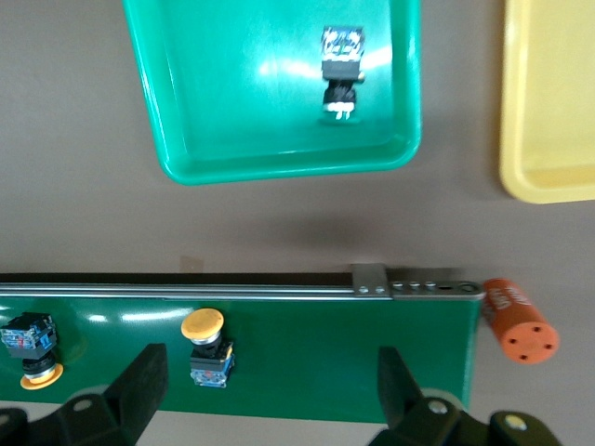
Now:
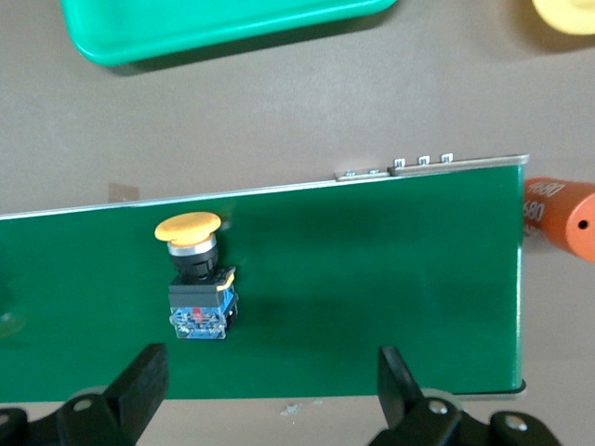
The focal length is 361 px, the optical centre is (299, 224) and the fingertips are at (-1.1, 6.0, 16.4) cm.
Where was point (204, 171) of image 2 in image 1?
[249, 255]
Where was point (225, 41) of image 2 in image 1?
[275, 176]
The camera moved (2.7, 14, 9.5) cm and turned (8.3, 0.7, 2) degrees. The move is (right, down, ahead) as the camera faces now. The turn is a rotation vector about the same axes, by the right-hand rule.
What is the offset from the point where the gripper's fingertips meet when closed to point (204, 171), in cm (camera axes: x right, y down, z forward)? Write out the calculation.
Same point in image 1: (249, 255)
Lens distortion: small
With the camera's turn undone = (249, 255) rotated by (-8.3, -0.7, -2) degrees = (245, 311)
Parallax in y = 311 - 171 = 140 px
Pixels from centre = 311 - 224 = 87 px
Depth = (focal length × move down - pixels from centre × move ahead) / parallax = (361 × 14 - 87 × 9.5) / 140 = (5054 - 826.5) / 140 = 4227.5 / 140 = 30.2 cm
Right of the camera = (x - centre x) × depth / focal length = (204 - 299) × 30.2 / 361 = -7.9 cm
Down from the camera = (y - centre y) × depth / focal length = (171 - 224) × 30.2 / 361 = -4.4 cm
From the fingertips = (right, down, depth) - fingertips = (-7.9, -4.4, 30.2) - (-1.1, 6.0, 16.4) = (-6.8, -10.4, 13.8) cm
Is that point where the fingertips would close? no
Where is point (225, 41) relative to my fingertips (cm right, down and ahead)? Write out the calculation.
Same point in image 1: (275, 176)
Lens distortion: small
With the camera's turn undone = (275, 176) rotated by (-8.3, -0.7, -2) degrees = (270, 229)
Parallax in y = 229 - 41 = 188 px
Pixels from centre = 229 - 224 = 5 px
Depth = (focal length × move down - pixels from centre × move ahead) / parallax = (361 × 14 - 5 × 9.5) / 188 = (5054 - 47.5) / 188 = 5006.5 / 188 = 26.6 cm
Right of the camera ≈ -5.5 cm
Down from the camera ≈ -13.7 cm
From the fingertips = (right, down, depth) - fingertips = (-5.5, -13.7, 26.6) - (-1.1, 6.0, 16.4) = (-4.4, -19.7, 10.2) cm
Is that point where the fingertips would close? no
